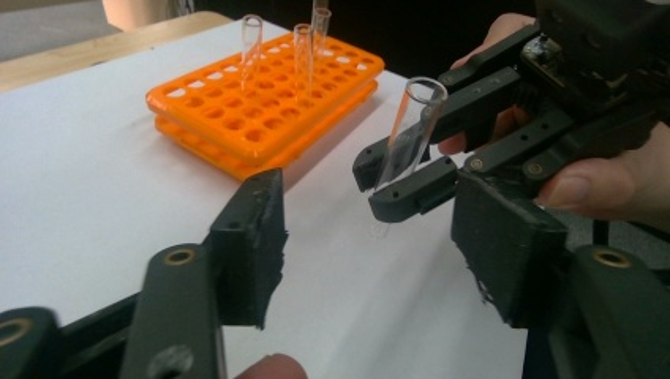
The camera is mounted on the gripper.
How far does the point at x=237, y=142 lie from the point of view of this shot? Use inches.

Roughly 10.2in from the viewpoint.

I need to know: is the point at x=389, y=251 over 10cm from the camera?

yep

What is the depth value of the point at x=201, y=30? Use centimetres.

Roughly 54.6cm from the viewpoint.

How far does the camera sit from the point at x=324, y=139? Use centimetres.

Depth: 36.1cm.

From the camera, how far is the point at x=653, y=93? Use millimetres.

About 136mm.

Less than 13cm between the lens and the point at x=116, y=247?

nope

